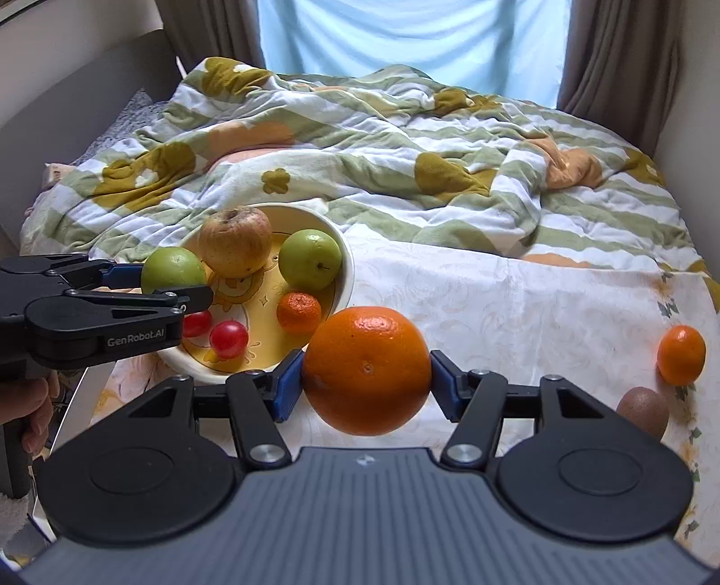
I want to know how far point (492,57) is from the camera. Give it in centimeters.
~107.3 centimeters
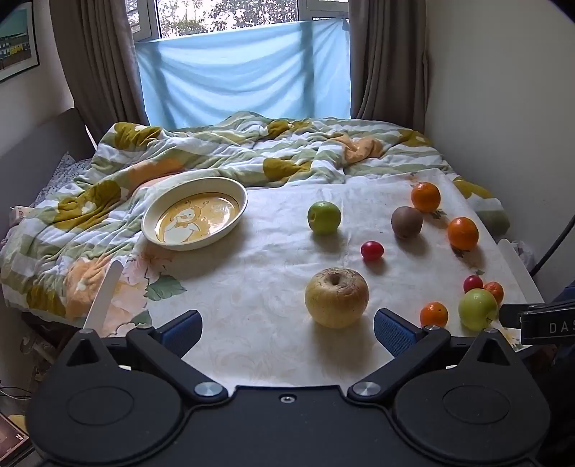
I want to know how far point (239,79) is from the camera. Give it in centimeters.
~133.4 centimeters
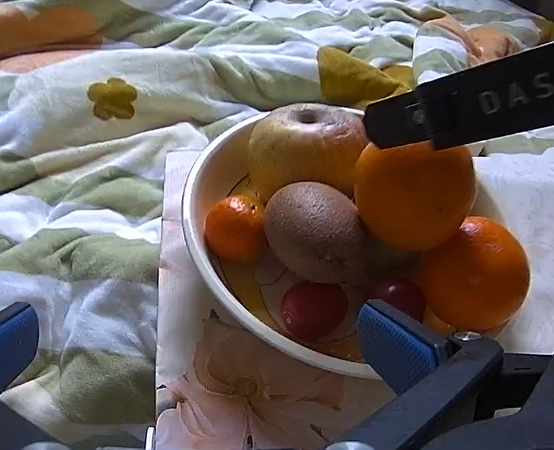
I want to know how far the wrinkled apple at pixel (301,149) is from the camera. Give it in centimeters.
~26.6 centimeters
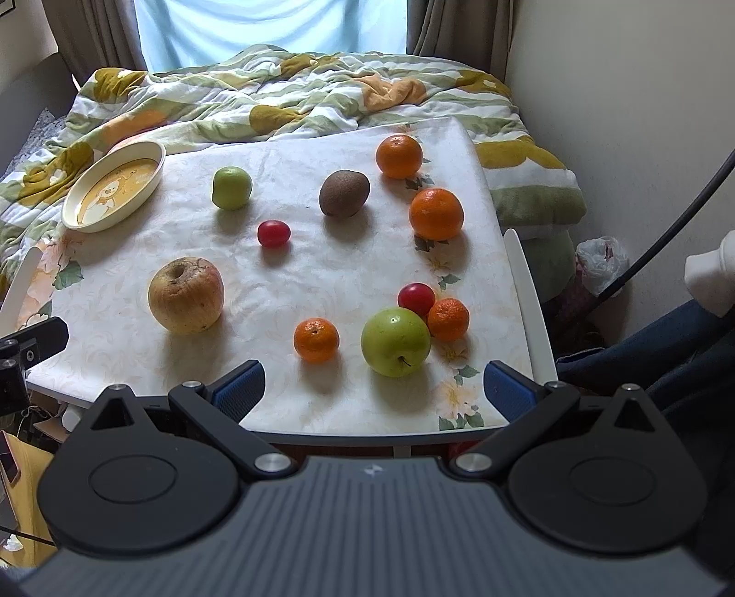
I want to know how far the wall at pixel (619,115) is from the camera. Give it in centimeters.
~58.8 centimeters
